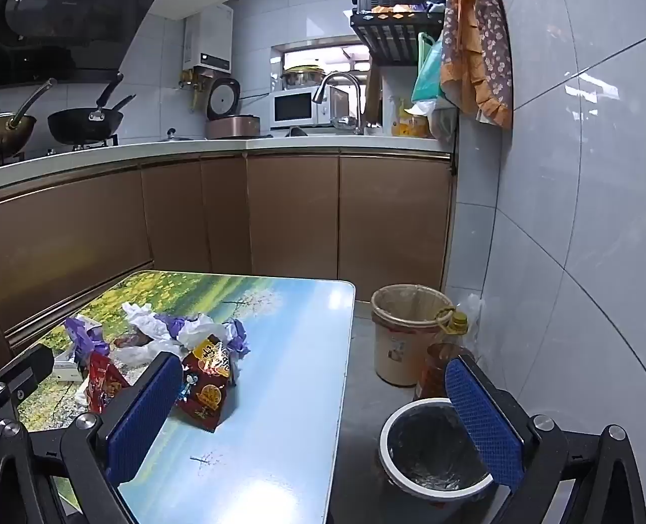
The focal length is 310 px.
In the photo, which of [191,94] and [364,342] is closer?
[364,342]

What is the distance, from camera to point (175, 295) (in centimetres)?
60.9

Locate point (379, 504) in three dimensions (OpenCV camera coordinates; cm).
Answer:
(14.0, 57.4, 56.0)

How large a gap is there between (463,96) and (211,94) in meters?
1.46

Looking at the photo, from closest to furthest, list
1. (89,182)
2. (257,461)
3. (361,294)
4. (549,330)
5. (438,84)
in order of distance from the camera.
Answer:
(257,461)
(549,330)
(89,182)
(438,84)
(361,294)

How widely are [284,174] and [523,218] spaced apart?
0.99 metres

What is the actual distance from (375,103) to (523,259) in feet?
4.43

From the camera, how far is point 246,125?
1614 millimetres

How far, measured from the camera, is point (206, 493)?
214 mm

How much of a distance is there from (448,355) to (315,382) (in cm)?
54.9

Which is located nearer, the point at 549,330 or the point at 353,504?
the point at 549,330

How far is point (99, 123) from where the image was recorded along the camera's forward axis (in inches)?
30.84

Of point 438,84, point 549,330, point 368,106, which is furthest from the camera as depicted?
point 368,106

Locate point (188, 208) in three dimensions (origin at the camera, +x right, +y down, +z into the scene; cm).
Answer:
(-49.5, -19.9, 105.5)

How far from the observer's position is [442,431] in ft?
1.87

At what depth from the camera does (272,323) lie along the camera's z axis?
51.7cm

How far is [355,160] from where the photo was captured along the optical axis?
118.5 cm

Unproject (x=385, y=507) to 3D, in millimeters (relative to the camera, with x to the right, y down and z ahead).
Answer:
(153, 577, 549)

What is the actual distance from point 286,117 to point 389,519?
1.96 m

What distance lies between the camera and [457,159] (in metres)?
0.92

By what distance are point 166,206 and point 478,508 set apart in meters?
1.21

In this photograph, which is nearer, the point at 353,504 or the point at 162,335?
the point at 162,335

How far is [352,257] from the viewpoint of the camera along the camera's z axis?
1.32 m
